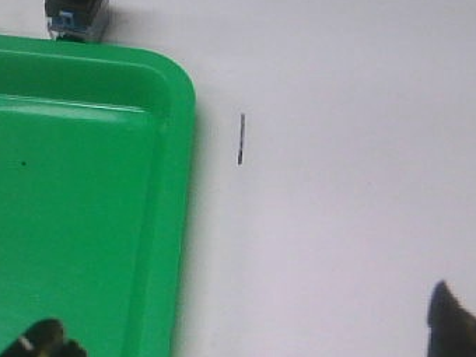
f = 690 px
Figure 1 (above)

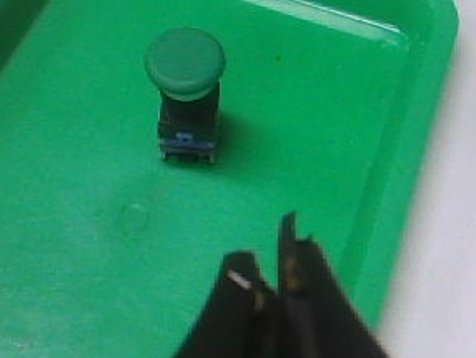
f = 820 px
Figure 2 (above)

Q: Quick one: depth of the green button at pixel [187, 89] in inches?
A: 14.8
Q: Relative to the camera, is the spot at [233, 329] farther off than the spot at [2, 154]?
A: No
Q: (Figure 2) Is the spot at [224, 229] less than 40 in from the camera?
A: Yes
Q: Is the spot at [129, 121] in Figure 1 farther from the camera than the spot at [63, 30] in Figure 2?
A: No
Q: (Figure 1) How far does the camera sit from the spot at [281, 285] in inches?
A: 14.5
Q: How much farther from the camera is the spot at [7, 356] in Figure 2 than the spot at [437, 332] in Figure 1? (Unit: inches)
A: 11.1
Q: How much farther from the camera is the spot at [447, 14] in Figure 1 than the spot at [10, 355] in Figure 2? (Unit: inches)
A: 4.1
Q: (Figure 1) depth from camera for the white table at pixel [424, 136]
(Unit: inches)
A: 17.0
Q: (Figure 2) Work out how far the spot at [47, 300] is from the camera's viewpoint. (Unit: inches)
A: 15.8
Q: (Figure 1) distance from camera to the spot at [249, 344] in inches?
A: 13.7
